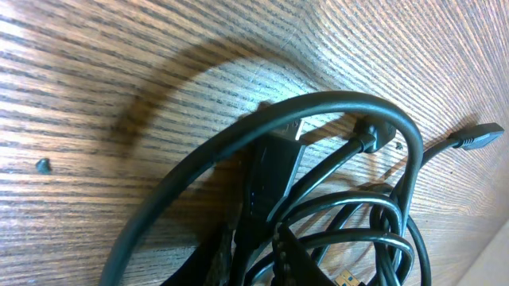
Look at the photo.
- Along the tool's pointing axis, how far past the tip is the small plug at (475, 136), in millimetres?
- Around 90 millimetres to go.
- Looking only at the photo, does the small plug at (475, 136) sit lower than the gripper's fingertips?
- No.
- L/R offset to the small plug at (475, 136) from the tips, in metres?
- 0.153 metres right, roughly.
